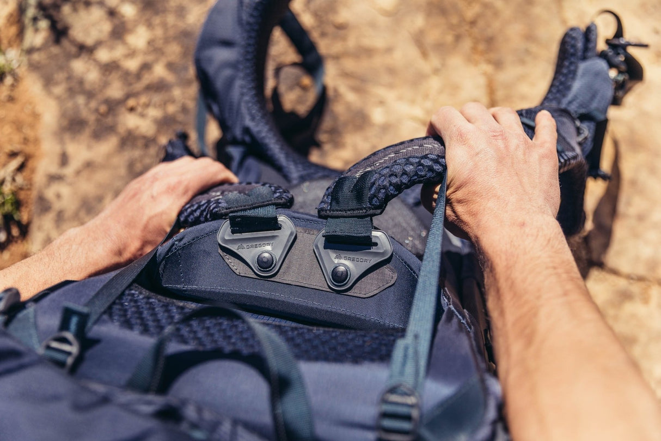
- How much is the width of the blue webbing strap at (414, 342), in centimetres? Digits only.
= 2.0
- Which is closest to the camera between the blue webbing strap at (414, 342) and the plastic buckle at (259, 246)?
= blue webbing strap
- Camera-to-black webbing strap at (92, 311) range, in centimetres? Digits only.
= 42.4
